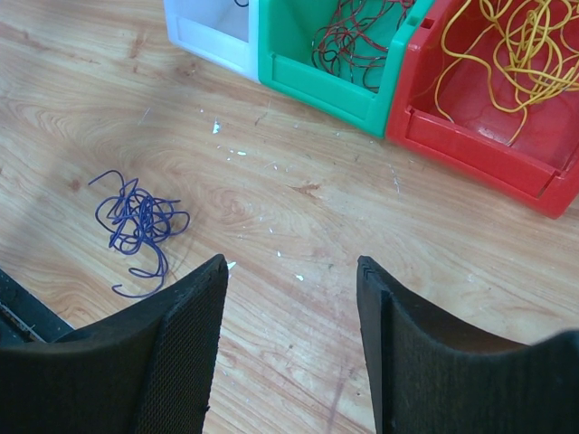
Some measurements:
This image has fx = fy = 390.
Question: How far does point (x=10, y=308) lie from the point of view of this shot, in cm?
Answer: 42.5 centimeters.

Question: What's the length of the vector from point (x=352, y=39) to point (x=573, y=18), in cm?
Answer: 16.0 centimeters.

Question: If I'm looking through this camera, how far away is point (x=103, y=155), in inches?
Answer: 16.4 inches.

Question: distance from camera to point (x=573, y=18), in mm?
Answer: 249 millimeters.

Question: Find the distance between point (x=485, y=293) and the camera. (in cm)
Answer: 24.7 centimeters.

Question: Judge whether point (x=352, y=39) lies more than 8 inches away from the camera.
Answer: Yes.

